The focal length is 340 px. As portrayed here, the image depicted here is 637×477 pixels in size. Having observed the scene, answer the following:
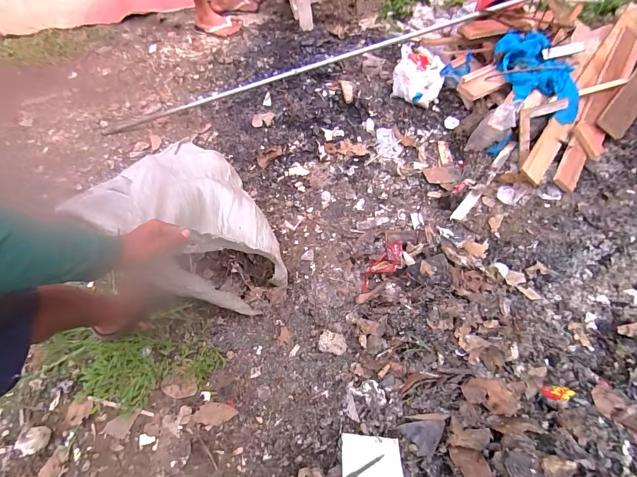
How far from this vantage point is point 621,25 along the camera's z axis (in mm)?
1483

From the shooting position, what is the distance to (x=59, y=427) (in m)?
0.841

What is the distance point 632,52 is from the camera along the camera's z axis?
1400 mm

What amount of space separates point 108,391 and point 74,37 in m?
2.036

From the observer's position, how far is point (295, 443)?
0.787m

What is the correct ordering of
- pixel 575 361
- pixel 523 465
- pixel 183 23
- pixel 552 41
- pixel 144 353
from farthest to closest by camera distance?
pixel 183 23, pixel 552 41, pixel 144 353, pixel 575 361, pixel 523 465

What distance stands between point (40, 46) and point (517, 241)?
2584 mm

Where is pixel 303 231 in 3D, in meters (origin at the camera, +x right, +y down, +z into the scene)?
(-0.049, -0.022, 1.103)

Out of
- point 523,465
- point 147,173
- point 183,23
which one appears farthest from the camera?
point 183,23

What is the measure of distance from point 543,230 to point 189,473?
3.885ft

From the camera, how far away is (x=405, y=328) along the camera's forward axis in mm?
849

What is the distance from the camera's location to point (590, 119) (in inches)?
47.25

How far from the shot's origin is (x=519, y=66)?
4.076 ft

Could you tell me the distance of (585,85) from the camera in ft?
4.145

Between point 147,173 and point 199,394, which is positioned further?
point 147,173

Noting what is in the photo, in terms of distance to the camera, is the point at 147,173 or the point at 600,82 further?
the point at 600,82

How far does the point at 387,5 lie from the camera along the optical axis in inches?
70.12

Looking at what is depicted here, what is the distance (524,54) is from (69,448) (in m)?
1.862

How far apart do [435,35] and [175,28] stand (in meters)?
1.409

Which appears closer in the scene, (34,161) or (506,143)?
(506,143)

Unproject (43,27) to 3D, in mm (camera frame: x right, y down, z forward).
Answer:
(-1592, -1225, 1943)

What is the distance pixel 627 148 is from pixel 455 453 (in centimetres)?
125.2

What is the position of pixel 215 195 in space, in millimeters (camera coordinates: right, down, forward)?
(-299, -124, 974)
